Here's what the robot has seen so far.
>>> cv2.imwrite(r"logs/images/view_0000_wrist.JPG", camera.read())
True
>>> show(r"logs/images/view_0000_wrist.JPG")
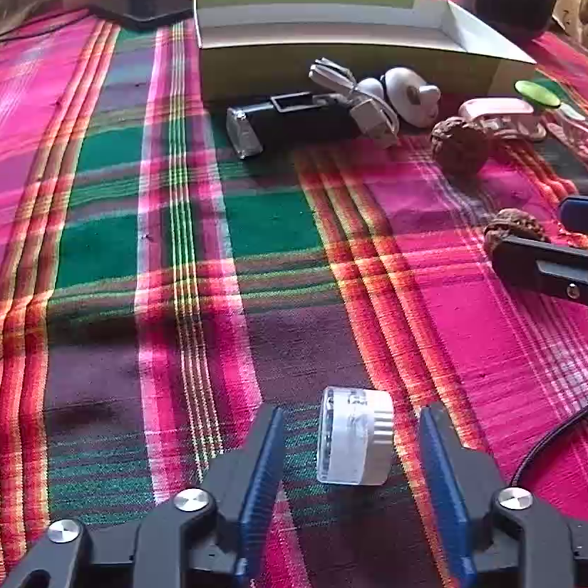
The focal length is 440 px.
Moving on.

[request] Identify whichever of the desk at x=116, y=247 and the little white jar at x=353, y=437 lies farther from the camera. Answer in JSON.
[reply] {"result": "desk"}
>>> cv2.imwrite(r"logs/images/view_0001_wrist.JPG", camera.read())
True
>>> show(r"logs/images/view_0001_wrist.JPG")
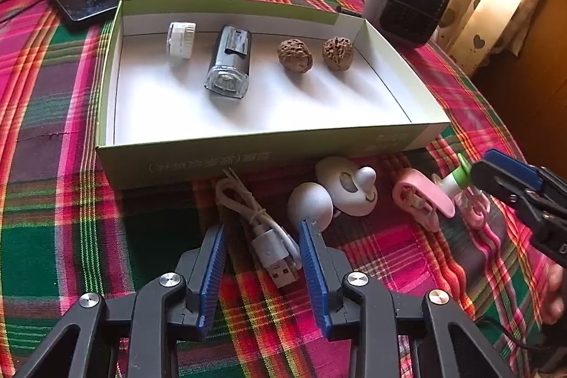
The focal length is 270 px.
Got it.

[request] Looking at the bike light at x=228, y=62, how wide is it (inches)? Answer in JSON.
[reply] {"result_in": 1.0}
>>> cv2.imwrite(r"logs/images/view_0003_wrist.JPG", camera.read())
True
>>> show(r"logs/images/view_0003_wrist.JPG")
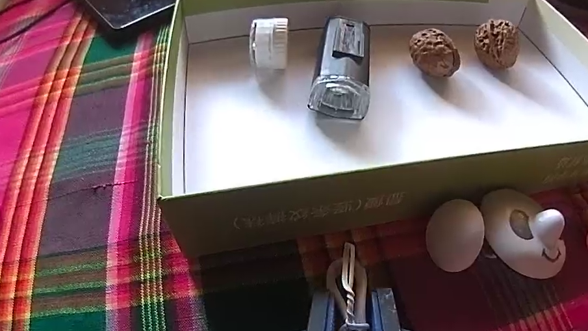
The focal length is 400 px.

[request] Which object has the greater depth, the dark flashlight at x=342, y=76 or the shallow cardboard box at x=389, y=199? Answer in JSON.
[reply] {"result": "dark flashlight"}
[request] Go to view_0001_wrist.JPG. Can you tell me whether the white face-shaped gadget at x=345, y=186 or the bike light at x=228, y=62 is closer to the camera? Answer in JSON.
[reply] {"result": "white face-shaped gadget"}
